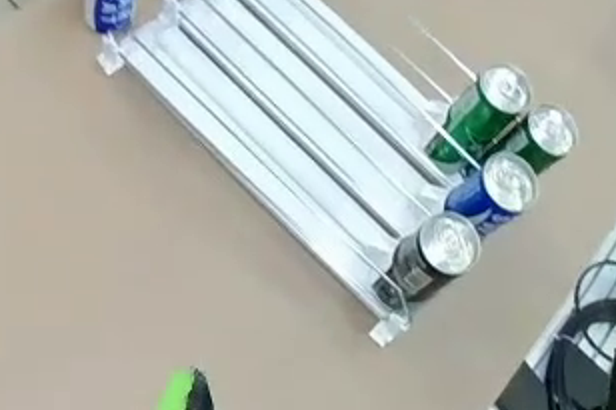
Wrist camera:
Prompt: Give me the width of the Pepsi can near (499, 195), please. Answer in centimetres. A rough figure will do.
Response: 6 cm or so.

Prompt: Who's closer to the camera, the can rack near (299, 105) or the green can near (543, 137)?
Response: It looks like the green can is nearer.

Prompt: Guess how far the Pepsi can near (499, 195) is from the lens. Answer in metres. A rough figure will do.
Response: Estimated at 0.57 m.

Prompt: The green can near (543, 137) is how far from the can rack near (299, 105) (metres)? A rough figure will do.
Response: Just about 0.24 m.

